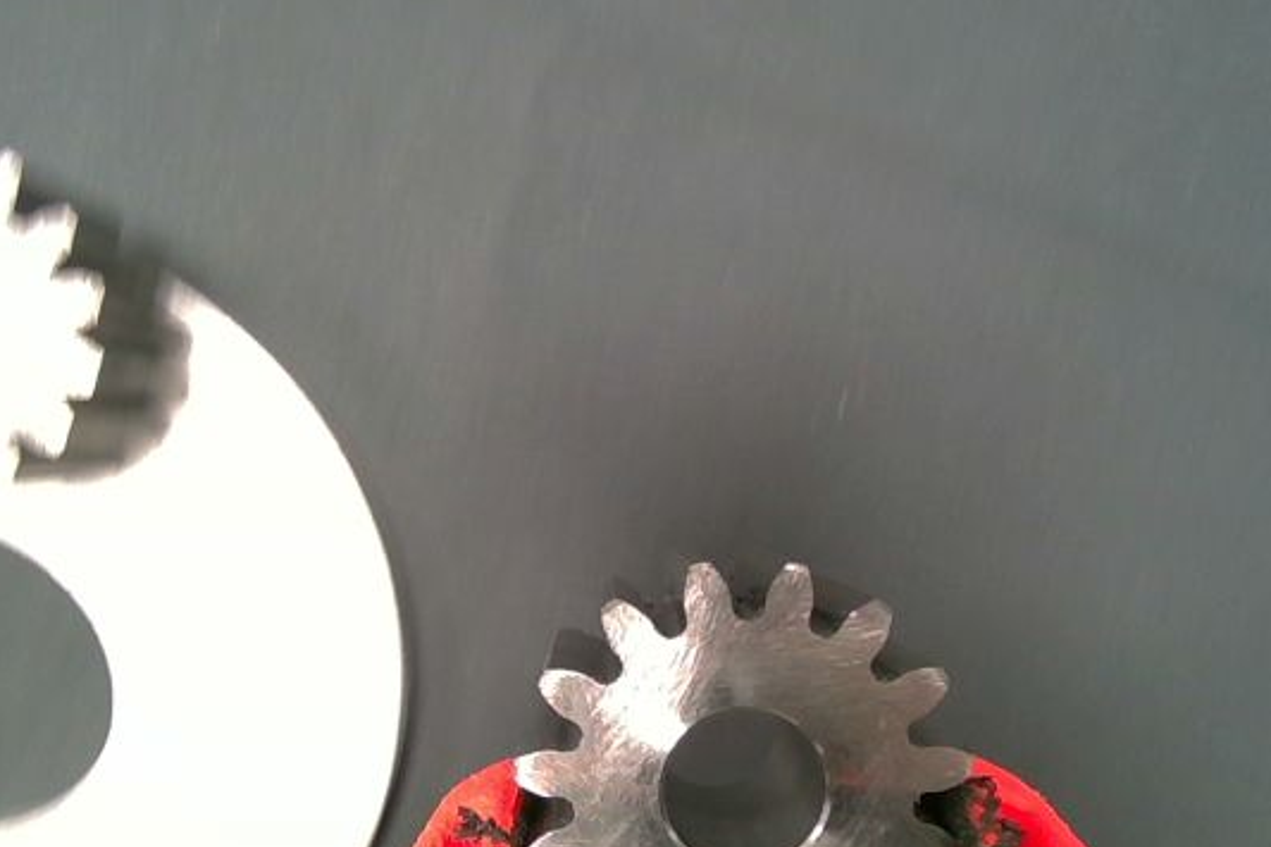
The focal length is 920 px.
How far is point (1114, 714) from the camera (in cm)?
16.3
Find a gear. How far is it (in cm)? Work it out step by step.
Pixel: (769, 662)
Edge pixels: (581, 744), (939, 828)
Size in pixels = √((939 − 581)² + (828 − 744)²) = 368 px
True size ≈ 3.4 cm
Depth = focal length × true size ÷ size in pixels = 920 × 3.4 ÷ 368 = 8.5 cm
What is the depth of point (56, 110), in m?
0.133
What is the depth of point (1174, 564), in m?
0.160
